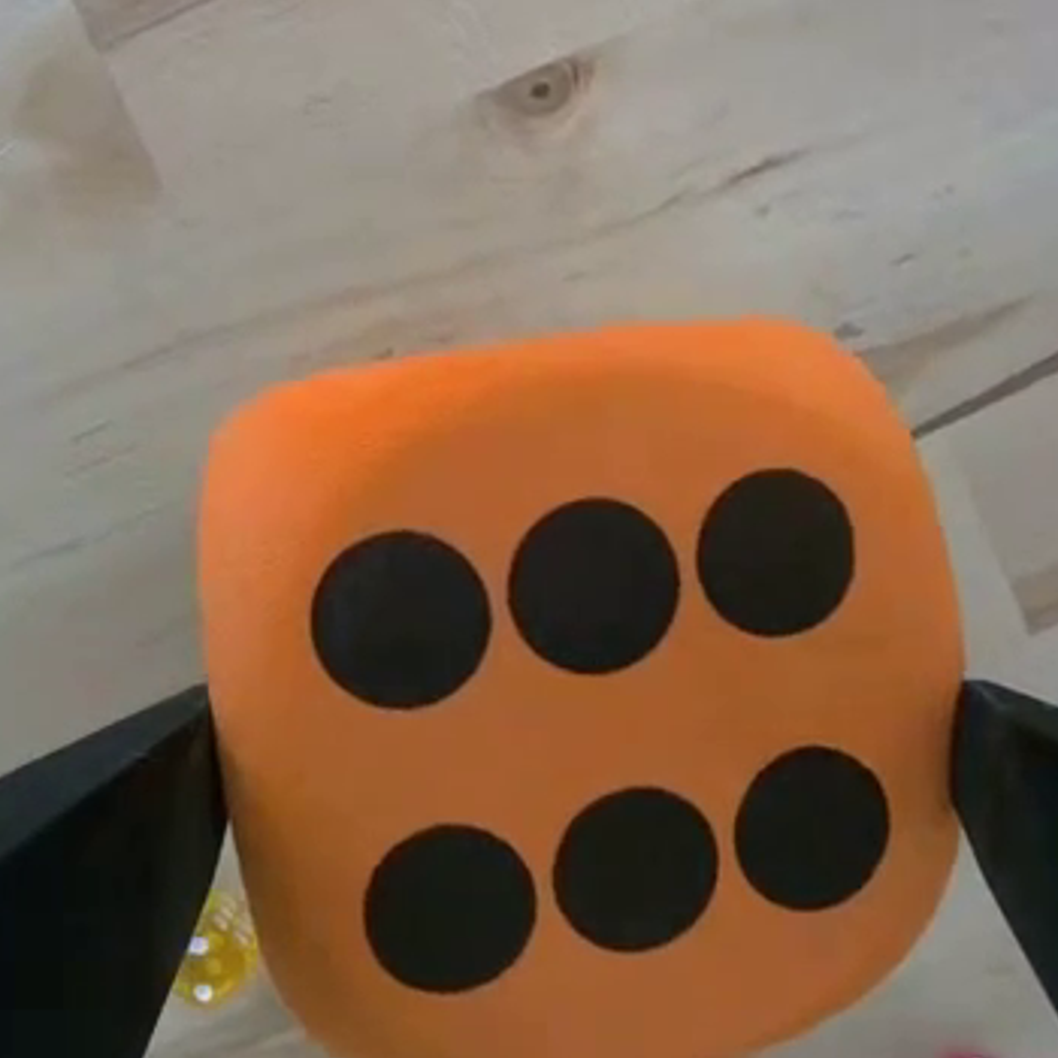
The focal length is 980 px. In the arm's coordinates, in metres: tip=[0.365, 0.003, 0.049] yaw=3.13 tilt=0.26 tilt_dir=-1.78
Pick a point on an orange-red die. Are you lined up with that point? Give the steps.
Orange-red die: pixel (581, 639)
Where the gripper would land: (598, 717)
Offset right in the image ≈ -0.003 m
Offset up in the image ≈ 0.011 m
Image right, in the arm's axes = (cos(yaw), sin(yaw)) = (cos(3.13), sin(3.13)) = (-1.000, 0.012)
Image up, in the arm's axes = (-sin(yaw), cos(yaw)) = (-0.012, -1.000)
Move = offset right × image right + offset up × image up = -0.003 × (-1.000, 0.012) + 0.011 × (-0.012, -1.000) = (0.003, -0.011) m
Target = tip + move = (0.365, 0.003) + (0.003, -0.011) = (0.368, -0.008) m
Distance to move = √(0.003² + (-0.011)²) = 0.011 m
Lined up (within 0.02 m)? 0.011 < 0.02, so yes
